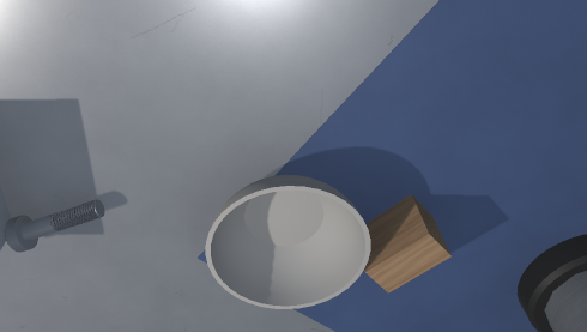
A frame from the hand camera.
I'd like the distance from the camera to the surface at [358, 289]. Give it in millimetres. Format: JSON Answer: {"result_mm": 393}
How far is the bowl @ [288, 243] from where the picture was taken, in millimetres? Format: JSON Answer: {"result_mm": 358}
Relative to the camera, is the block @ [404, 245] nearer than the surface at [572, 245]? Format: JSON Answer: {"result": true}
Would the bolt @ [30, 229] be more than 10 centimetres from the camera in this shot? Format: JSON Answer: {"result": true}
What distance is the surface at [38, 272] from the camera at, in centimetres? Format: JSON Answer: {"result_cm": 36.3}
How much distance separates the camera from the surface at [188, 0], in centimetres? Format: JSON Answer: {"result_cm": 26.8}
